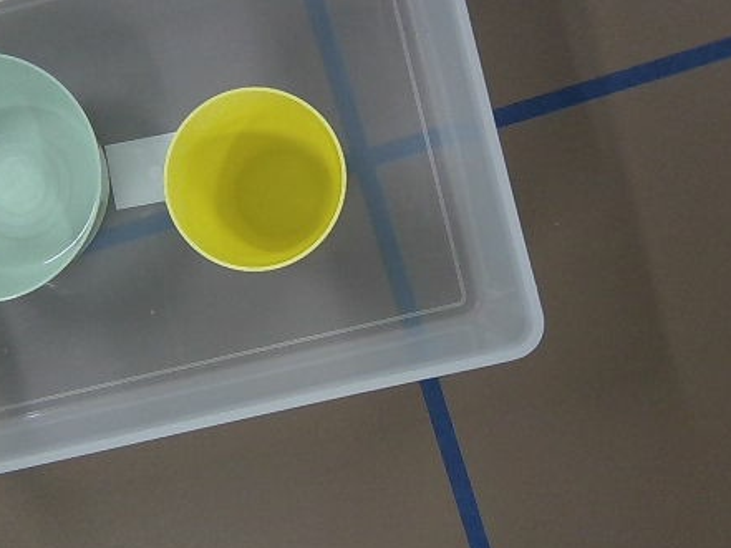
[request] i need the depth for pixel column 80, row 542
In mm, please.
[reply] 404
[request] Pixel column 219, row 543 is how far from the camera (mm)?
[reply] 403
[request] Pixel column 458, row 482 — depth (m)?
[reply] 0.402
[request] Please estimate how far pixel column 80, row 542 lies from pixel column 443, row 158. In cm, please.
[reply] 27.8
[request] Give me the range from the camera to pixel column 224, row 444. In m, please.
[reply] 0.403
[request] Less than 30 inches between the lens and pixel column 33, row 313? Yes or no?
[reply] yes
